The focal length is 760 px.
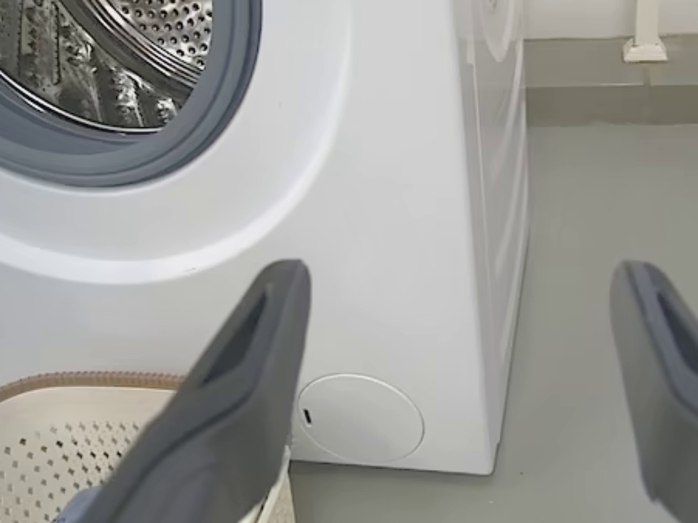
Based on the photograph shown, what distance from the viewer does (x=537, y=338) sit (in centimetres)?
78.9

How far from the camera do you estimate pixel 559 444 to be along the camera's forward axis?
26.68 inches

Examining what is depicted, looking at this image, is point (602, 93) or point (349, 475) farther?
point (602, 93)

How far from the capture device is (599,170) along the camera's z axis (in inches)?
41.25

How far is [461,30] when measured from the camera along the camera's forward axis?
433 mm

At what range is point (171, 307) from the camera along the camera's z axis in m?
0.616

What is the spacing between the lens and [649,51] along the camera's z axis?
3.797 ft

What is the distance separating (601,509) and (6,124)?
55.1cm

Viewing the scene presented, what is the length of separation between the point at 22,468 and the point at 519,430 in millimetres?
418

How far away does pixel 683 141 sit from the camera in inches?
42.51

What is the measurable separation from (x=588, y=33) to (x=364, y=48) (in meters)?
0.939

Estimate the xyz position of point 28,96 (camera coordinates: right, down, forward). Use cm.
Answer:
(-26.1, -13.6, 63.9)

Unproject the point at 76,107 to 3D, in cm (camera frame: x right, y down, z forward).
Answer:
(-22.5, -12.8, 64.5)

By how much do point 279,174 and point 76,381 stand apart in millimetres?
259

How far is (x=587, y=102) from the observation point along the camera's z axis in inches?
45.12

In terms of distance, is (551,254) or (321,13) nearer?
(321,13)

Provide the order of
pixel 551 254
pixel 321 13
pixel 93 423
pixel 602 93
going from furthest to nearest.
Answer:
pixel 602 93 → pixel 551 254 → pixel 93 423 → pixel 321 13

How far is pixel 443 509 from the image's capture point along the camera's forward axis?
648mm

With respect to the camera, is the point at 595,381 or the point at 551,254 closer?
the point at 595,381

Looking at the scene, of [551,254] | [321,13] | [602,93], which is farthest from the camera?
[602,93]

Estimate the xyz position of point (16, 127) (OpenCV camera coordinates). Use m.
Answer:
(-0.252, -0.103, 0.598)

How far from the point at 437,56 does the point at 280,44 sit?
105 mm

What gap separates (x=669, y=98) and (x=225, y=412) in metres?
1.181
